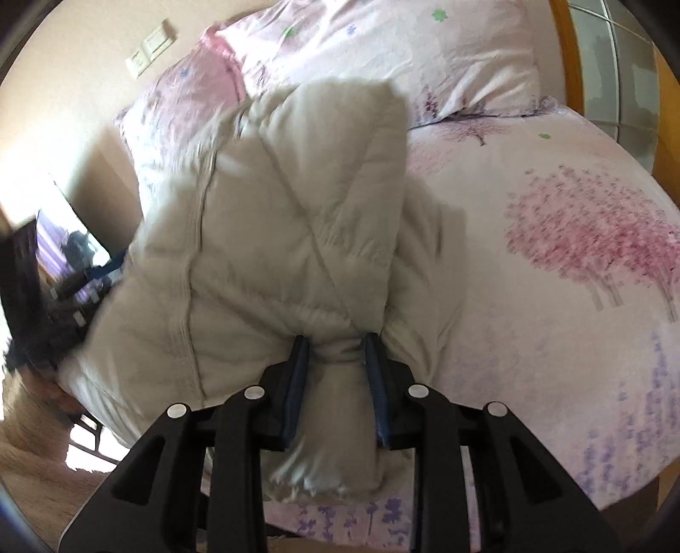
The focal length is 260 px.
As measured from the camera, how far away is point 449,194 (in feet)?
0.78

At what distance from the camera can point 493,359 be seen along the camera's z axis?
130 millimetres

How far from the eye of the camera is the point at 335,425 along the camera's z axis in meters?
0.10

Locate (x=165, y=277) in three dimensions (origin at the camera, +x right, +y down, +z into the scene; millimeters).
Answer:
(-88, 1, 112)

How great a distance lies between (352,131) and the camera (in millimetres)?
108

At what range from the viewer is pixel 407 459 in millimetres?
106

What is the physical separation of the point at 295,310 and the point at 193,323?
49 mm

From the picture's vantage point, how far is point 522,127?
0.918ft

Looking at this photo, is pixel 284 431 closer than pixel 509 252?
Yes

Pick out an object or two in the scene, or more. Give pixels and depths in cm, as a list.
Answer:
- bed cover [552, 340]: 11.8 cm

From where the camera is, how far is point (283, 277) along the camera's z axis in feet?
0.37

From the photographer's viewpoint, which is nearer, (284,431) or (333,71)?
(284,431)

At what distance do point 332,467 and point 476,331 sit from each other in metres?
0.12

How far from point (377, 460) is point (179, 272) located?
13.1 cm

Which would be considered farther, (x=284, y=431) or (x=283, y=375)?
(x=283, y=375)

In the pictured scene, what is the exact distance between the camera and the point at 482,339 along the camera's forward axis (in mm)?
140

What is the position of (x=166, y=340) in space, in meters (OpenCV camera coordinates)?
(-0.083, 0.031, 0.103)

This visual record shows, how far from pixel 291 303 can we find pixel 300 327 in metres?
0.01
